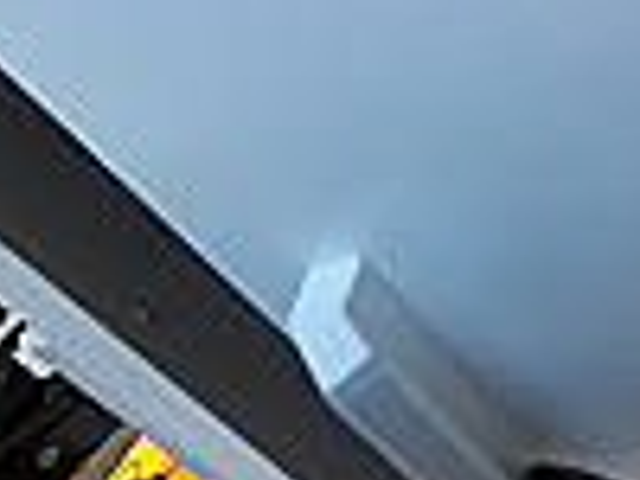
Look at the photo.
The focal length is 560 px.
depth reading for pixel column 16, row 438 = 23 cm
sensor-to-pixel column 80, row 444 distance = 24 cm
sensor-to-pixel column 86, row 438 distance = 25 cm
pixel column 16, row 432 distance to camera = 23 cm
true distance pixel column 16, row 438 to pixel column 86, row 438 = 3 cm
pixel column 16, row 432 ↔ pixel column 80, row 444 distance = 3 cm
